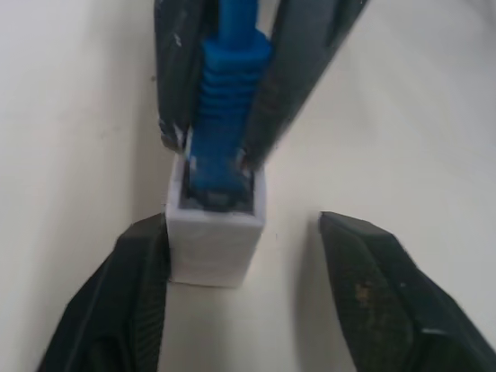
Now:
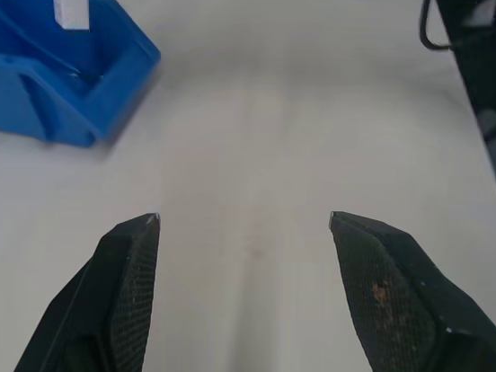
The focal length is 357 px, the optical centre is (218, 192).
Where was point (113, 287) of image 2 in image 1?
on the gripper
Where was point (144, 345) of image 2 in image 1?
on the gripper
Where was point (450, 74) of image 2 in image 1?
out of view
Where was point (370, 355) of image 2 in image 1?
on the gripper
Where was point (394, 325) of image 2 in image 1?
on the gripper
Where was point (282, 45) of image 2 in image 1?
out of view
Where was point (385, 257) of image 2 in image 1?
on the gripper
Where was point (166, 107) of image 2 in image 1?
out of view
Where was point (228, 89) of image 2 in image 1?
out of view
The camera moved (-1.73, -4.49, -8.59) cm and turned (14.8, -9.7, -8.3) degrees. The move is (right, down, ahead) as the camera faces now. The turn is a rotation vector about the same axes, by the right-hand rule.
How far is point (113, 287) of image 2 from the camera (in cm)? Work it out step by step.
Same point in image 1: it moves with the camera, so can't triangulate
Depth by eye ~ 6.5 cm
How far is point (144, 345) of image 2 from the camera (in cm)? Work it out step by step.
Same point in image 1: it moves with the camera, so can't triangulate
Depth by eye ~ 7.9 cm
